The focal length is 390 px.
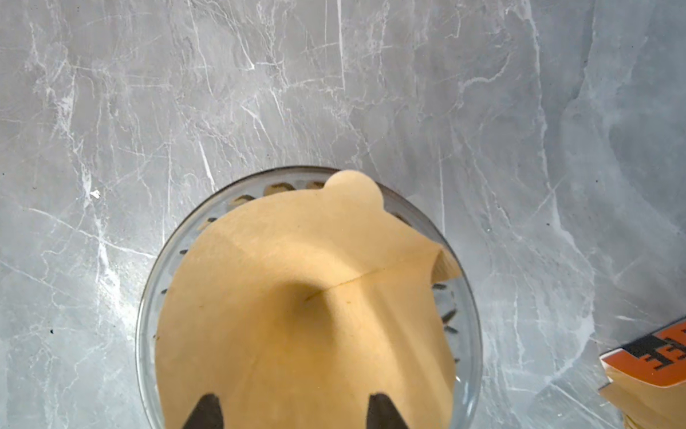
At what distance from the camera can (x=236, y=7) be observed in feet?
0.905

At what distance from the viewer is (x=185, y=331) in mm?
128

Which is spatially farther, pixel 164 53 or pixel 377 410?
pixel 164 53

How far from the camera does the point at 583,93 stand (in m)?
0.284

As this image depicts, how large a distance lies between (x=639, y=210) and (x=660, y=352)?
0.086 meters

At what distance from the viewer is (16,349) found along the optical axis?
11.22 inches

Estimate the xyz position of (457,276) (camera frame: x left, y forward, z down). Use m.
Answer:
(-0.033, 0.122, 0.017)

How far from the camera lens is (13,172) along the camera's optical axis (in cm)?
27.8

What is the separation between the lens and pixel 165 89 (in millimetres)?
278

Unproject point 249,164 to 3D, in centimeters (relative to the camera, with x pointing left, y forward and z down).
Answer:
(7.1, 28.1, -3.6)

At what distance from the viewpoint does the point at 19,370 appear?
11.26 inches

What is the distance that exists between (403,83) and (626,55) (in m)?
0.151

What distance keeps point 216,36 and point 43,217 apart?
0.626 feet

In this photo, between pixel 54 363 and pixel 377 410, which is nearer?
pixel 377 410

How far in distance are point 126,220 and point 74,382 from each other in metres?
0.127

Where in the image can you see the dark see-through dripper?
(145, 337)

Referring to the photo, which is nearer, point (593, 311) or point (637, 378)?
point (637, 378)

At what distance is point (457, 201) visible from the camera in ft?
0.936

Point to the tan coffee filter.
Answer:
[300,337]
